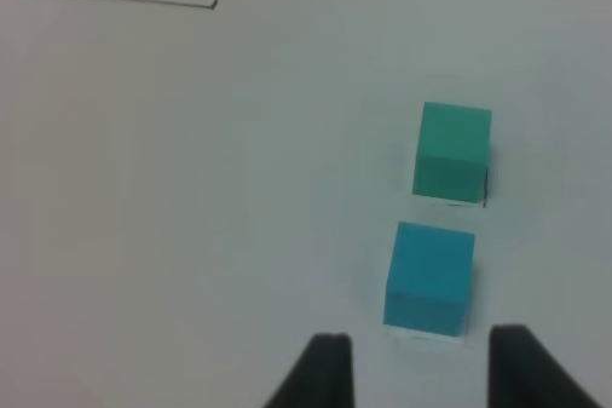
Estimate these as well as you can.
What is the forward (approach-axis) distance from the jaw tips to the teal cube at (454, 148)?
=> 0.29m in the pointing direction.
Along the approach vector, what's the offset from the TCP to the blue cube at (429, 279)?
=> I'd say 0.22m.
is the teal cube at (454, 148) more right than the gripper fingers
Write 1 for yes and 0 for no.
=> 1
Does the end effector need a leftward or rightward shift to align with the blue cube at (429, 279)?
=> Right, I think.
